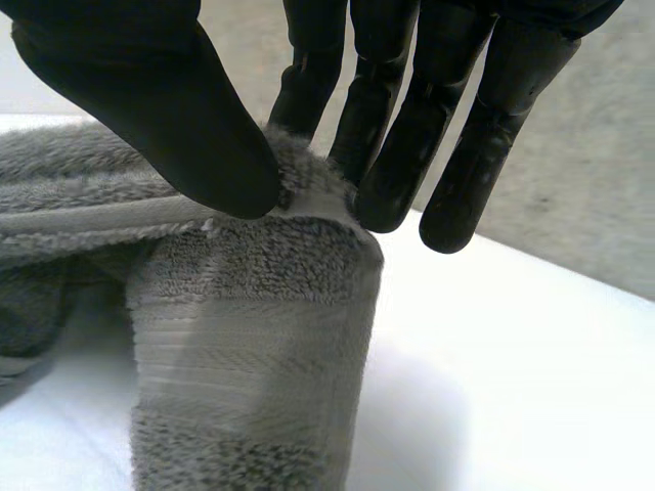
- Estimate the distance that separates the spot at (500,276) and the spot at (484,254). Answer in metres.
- About 0.048 metres apart.
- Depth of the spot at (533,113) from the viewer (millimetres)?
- 528 millimetres.
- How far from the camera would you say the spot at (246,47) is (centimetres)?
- It's roughly 73.7 centimetres from the lens.
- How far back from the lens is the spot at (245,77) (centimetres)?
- Looks like 75.4 centimetres.
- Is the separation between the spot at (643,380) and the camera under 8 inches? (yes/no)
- No
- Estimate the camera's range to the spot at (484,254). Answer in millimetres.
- It's roughly 534 millimetres from the lens.
